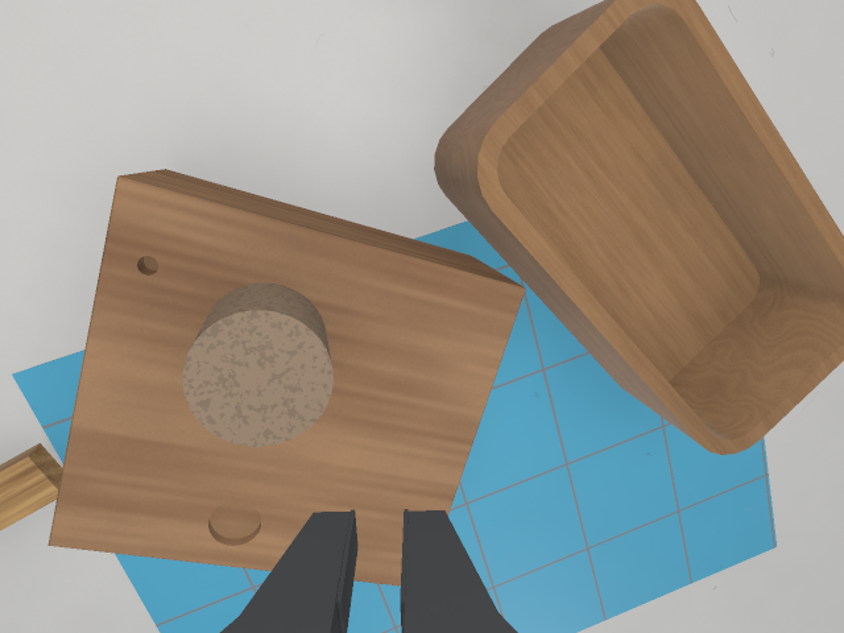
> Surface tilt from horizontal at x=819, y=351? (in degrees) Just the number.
90
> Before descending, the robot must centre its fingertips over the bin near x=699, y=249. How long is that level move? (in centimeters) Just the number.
11.6
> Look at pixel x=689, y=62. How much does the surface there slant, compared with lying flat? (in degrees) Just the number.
90
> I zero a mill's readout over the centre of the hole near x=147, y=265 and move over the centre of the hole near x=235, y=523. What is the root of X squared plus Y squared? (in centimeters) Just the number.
7.8
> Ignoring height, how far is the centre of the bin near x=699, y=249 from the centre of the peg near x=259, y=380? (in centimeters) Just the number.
13.3
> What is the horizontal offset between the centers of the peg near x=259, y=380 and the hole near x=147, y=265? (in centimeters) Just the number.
3.5
